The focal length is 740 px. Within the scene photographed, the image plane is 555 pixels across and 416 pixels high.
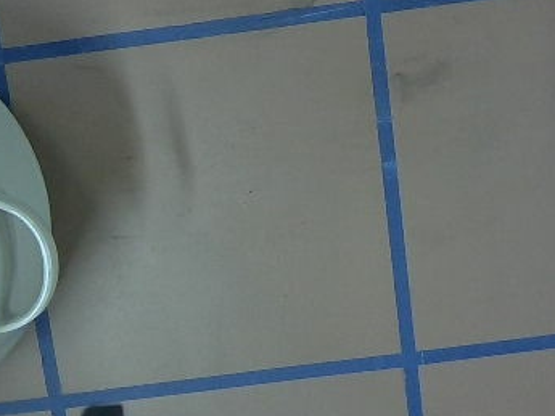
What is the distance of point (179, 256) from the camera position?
0.50 m

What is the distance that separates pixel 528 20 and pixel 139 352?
338mm

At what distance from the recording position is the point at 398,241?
49.6cm

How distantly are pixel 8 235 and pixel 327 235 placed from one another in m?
0.20

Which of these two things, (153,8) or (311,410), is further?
(311,410)

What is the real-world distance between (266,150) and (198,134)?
0.04 metres

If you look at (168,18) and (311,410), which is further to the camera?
(311,410)

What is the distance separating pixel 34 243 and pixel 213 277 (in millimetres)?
131

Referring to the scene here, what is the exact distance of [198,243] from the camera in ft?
1.64

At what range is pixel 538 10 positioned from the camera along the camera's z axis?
45.7 cm

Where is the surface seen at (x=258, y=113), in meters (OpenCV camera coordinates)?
(-0.013, -0.061, 0.478)

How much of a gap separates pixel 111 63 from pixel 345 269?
20.4cm

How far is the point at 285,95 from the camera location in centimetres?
47.5

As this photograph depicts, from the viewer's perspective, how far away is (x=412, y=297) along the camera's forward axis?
50.5cm

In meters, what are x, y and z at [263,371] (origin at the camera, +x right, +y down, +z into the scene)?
(-0.010, 0.111, 0.520)

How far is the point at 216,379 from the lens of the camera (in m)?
0.52

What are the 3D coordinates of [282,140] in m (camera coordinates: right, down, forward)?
(0.003, -0.044, 0.482)

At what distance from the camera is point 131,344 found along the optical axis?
518 mm

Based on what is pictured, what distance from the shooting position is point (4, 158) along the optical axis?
0.43 meters

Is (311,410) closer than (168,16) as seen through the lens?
No

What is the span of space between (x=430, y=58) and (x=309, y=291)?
174 mm
